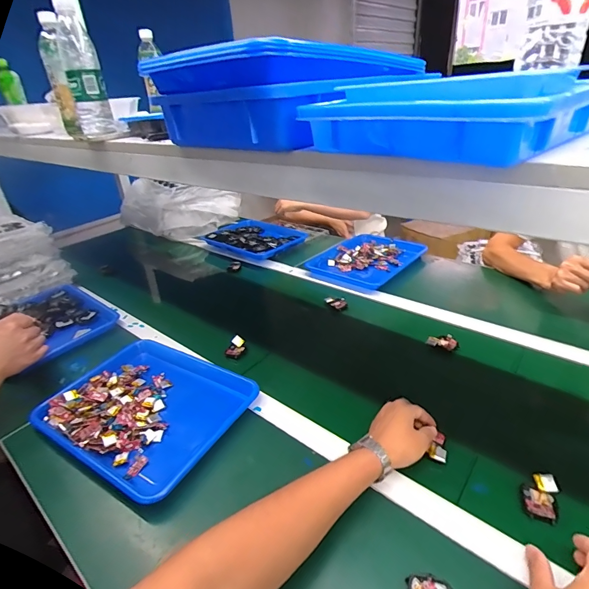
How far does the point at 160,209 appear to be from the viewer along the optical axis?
1.295m

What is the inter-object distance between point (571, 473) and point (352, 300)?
541mm

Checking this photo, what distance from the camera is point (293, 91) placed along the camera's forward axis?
35.2 cm

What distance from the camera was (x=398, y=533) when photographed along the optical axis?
426 millimetres

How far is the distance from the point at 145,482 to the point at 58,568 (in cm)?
41.1

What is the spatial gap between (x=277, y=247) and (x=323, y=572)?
0.891m

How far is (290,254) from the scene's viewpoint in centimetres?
119.7

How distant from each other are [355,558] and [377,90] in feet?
1.586

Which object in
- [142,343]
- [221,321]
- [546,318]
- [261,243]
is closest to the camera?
[142,343]

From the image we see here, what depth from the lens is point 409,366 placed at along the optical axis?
73.5 centimetres

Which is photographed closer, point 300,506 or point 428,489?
point 300,506

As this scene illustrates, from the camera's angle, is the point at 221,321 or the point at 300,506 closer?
the point at 300,506

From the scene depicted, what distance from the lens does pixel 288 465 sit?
0.550m

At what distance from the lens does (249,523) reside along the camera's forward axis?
0.363 metres

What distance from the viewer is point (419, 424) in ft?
1.797

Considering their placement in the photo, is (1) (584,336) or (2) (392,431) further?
(1) (584,336)

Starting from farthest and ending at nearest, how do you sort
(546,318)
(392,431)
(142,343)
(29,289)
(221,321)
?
(221,321)
(29,289)
(546,318)
(142,343)
(392,431)

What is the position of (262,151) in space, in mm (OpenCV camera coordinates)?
(-36, -160, 413)

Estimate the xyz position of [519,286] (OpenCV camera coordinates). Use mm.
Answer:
(562, -20, 924)

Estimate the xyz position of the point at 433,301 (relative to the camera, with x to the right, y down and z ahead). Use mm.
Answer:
(365, 18, 974)

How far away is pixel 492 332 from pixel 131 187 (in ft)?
4.439

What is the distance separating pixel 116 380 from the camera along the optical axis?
0.685 metres

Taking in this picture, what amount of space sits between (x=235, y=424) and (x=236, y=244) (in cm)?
72.9
